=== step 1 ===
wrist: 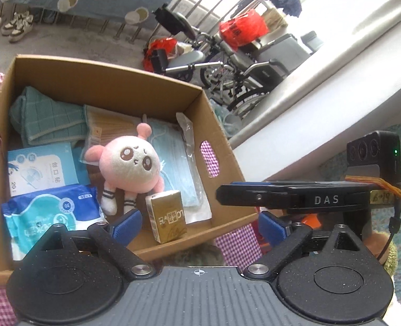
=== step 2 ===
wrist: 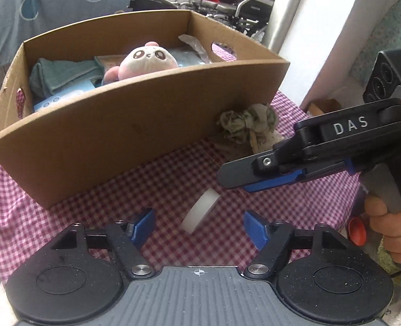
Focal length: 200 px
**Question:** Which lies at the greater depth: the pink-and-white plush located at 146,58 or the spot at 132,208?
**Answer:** the pink-and-white plush located at 146,58

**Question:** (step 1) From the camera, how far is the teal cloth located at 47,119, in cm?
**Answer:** 23.2 cm

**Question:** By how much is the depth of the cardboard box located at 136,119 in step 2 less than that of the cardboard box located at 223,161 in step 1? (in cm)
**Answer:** 19.6 cm

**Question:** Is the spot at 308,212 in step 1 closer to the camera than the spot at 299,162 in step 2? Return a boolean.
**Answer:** false

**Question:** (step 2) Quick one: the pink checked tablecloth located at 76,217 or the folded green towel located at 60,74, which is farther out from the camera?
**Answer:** the folded green towel

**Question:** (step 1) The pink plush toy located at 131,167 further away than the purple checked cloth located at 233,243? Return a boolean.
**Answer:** false

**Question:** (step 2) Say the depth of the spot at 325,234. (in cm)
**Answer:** 8.0 cm

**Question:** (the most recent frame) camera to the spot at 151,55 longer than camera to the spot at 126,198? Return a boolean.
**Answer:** true

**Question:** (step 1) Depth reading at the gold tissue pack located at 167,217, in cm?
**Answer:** 28.9 cm

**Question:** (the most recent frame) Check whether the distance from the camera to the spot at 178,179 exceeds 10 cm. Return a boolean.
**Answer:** true

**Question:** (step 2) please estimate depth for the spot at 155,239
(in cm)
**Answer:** 18.6 cm

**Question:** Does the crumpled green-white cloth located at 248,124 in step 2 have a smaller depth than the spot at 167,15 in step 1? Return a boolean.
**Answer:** true

